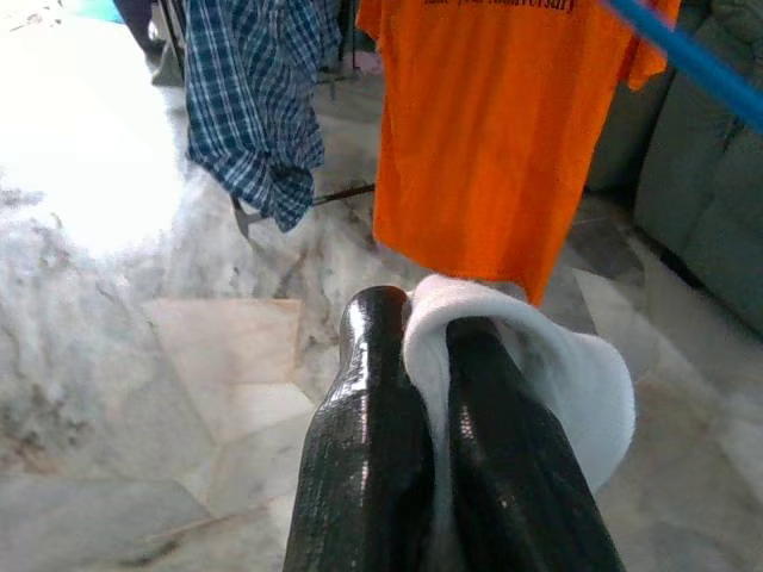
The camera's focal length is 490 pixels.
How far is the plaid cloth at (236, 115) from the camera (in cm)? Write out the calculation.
Real span ≈ 16.3 cm
Edge pixels: (188, 115), (314, 115)
Span in pixels = 314 - 188 = 126 px
Distance = focal length × real span / span in pixels = 490 × 16.3 / 126 = 63.4 cm
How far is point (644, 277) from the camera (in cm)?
108.8
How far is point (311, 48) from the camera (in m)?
0.60
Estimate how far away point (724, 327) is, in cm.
99.0
